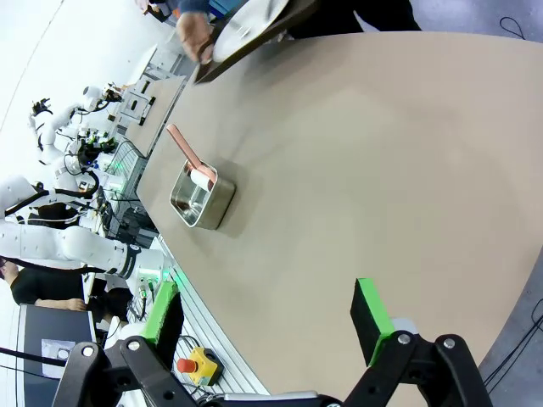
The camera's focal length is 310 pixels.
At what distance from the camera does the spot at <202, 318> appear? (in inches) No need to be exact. roughly 32 in
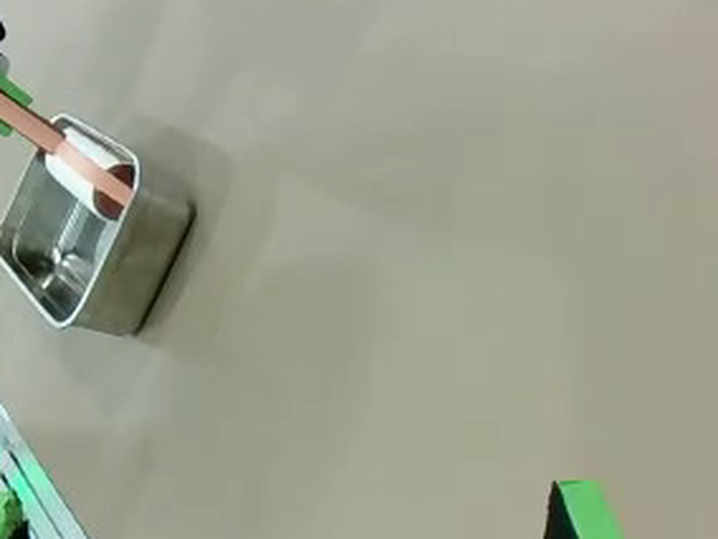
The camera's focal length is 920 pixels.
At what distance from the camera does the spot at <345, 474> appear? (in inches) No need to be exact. roughly 18 in
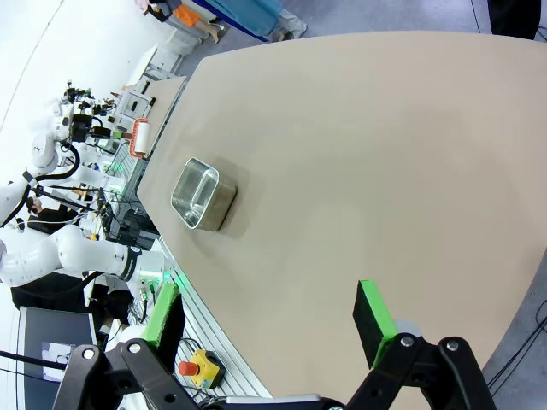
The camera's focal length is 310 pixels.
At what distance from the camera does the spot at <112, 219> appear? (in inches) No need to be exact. roughly 78 in
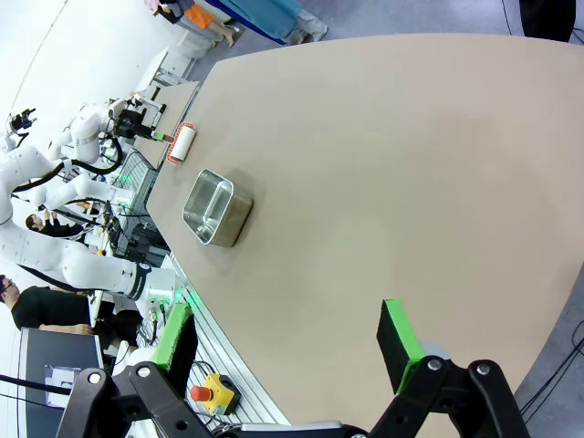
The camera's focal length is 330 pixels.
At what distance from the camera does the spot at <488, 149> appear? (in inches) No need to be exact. roughly 13 in
